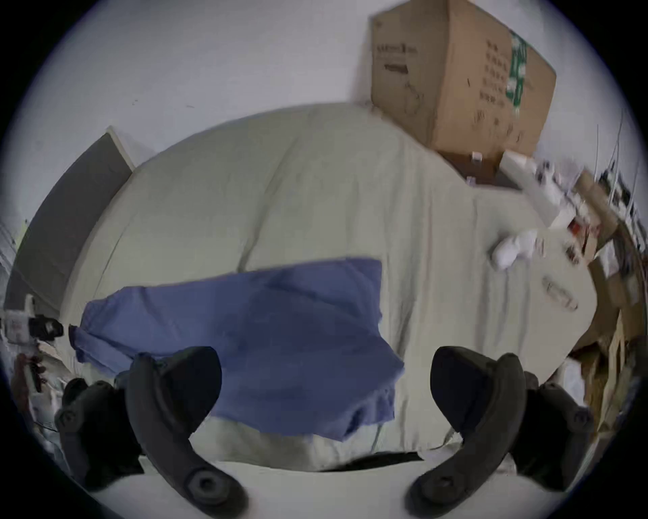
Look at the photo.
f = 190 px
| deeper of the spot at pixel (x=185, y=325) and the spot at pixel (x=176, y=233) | The spot at pixel (x=176, y=233) |
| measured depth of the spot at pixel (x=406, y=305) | 8.5 inches |
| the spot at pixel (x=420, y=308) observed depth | 8.3 inches |
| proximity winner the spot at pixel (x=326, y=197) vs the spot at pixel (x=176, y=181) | The spot at pixel (x=326, y=197) |
